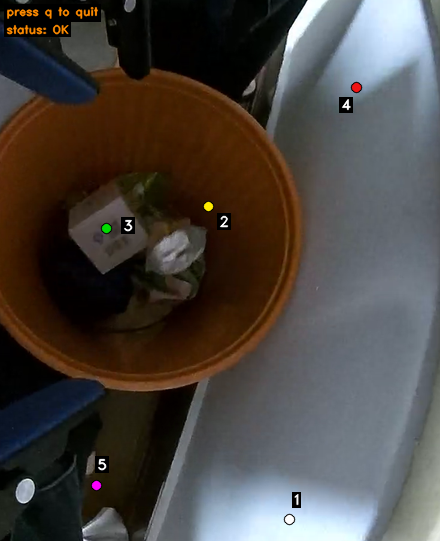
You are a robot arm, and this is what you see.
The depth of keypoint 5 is 441 mm.
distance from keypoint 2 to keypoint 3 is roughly 109 mm
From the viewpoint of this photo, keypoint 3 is 349 mm away.
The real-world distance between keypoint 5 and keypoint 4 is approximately 571 mm.
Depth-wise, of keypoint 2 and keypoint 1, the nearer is keypoint 1.
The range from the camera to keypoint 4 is 258 mm.
